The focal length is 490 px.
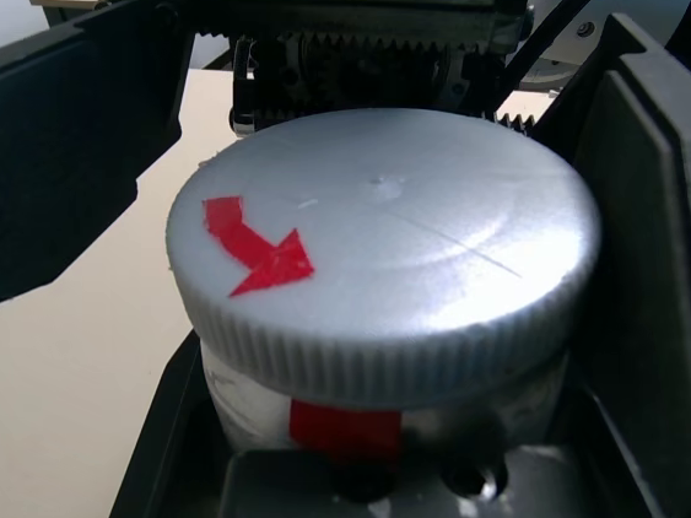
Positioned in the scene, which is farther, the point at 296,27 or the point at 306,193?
the point at 296,27

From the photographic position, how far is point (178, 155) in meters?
0.509

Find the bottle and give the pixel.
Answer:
(374, 416)

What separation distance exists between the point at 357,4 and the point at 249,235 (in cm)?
6.3

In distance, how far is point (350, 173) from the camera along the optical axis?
75mm

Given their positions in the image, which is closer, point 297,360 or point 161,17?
point 297,360

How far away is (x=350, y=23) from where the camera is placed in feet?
0.338

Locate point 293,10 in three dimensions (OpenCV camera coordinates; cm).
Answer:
(-1.1, -5.3, 10.3)

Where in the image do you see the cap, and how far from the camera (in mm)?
[386, 269], 60 mm

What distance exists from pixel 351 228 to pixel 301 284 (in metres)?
0.011

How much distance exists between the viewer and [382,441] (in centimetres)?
6.0

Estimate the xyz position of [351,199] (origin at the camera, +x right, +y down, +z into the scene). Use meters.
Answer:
(0.001, -0.009, 0.070)

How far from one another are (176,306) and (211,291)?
0.943ft

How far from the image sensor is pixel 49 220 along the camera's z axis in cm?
8.5

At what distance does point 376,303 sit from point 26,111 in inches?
2.56

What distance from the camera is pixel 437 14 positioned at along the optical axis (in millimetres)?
99

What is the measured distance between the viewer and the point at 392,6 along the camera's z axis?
10.0cm

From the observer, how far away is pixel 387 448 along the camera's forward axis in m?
0.061
